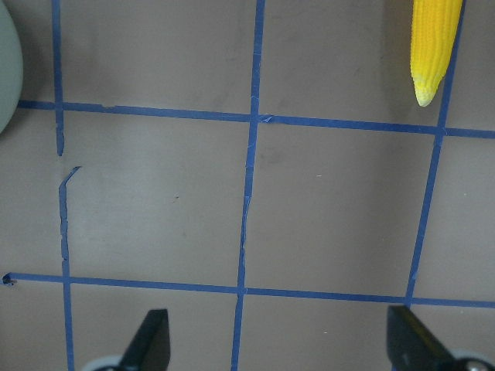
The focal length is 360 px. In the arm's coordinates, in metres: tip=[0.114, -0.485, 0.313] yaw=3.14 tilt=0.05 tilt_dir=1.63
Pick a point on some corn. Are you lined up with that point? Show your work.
Corn: at (435, 17)
Where the gripper would land: (259, 193)
Offset right in the picture ≈ 0.191 m
Offset up in the picture ≈ 0.195 m
Picture right, in the arm's axes = (cos(yaw), sin(yaw)) = (cos(3.14), sin(3.14)) = (-1.000, 0.002)
Picture up, in the arm's axes = (-sin(yaw), cos(yaw)) = (-0.002, -1.000)
Move = offset right × picture right + offset up × picture up = 0.191 × (-1.000, 0.002) + 0.195 × (-0.002, -1.000) = (-0.191, -0.195) m
Target = tip + move = (0.114, -0.485) + (-0.191, -0.195) = (-0.077, -0.680) m
Length of the move = √((-0.191)² + (-0.195)²) = 0.273 m
Lined up (within 0.02 m)? 0.273 ≥ 0.02, so no
